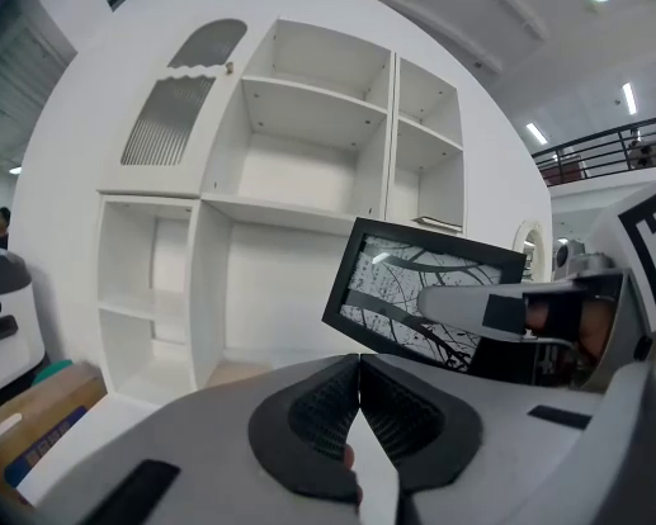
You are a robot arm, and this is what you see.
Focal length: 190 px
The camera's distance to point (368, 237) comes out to 7.2 in.
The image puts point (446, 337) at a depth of 4.7 in.
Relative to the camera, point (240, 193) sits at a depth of 23.2 in.
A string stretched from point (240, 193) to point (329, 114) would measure 14.3 in.
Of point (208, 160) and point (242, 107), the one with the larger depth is point (242, 107).
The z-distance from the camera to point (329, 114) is 18.4 in.
